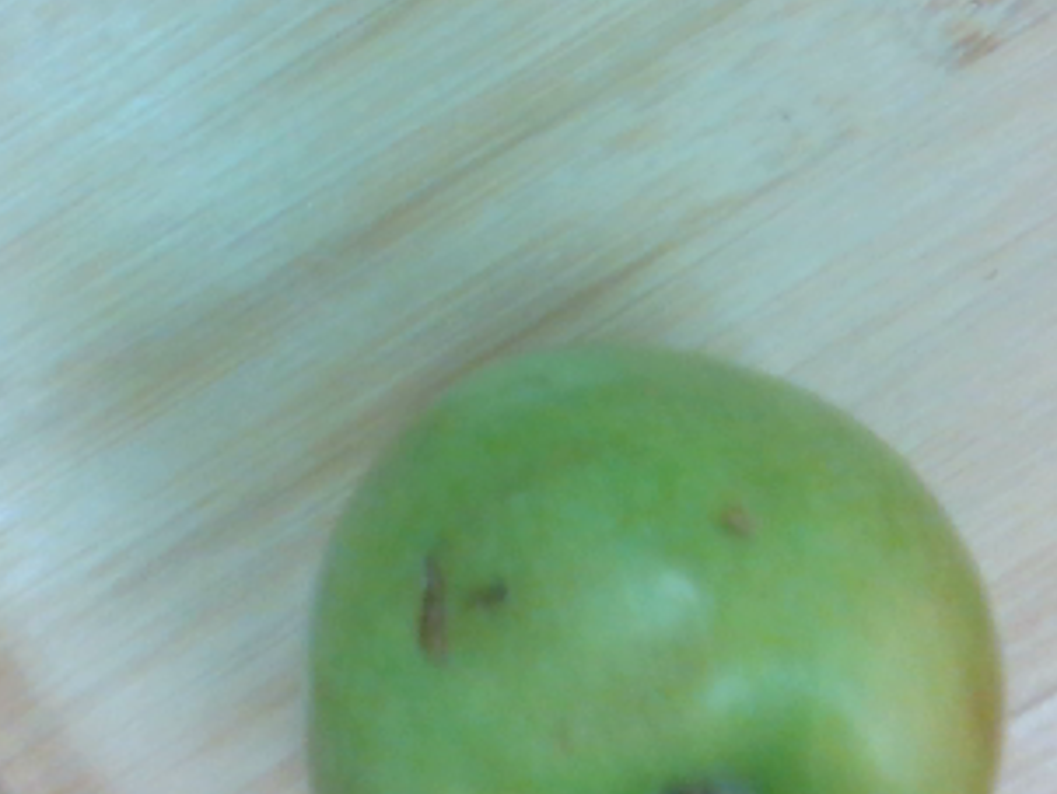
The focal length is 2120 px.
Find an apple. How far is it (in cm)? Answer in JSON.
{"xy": [656, 659], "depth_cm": 16.9}
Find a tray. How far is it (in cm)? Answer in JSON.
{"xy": [173, 96], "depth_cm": 23.4}
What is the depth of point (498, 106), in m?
0.23
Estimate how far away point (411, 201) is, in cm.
23.5
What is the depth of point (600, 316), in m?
0.23
